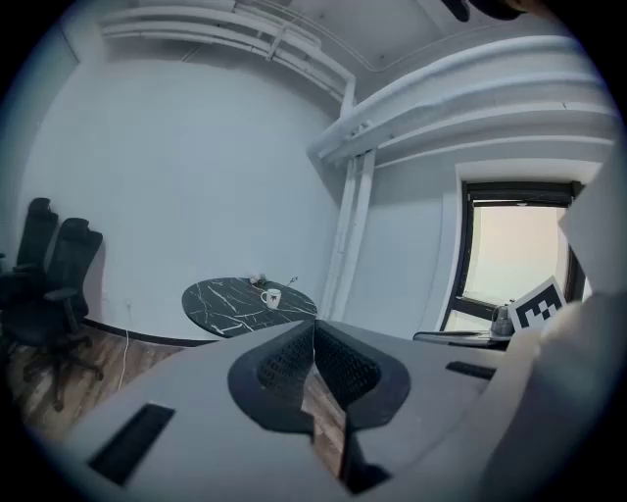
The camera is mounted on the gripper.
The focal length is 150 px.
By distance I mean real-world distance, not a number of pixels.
What distance separates the spot at pixel (361, 342) from the spot at pixel (312, 245)? No need to be exact. 151 cm
If I'm looking through this camera, how far away is the spot at pixel (305, 128)? No need to be exact. 137 cm
Relative to the spot at pixel (188, 300), how far back does the spot at pixel (295, 203) sit? No need to be exact. 80 cm
hey which is further back, the spot at pixel (346, 296) or the spot at pixel (312, 245) the spot at pixel (312, 245)
How much is the distance from the spot at pixel (346, 296) to the spot at pixel (295, 203)? No need to be exact. 99 cm
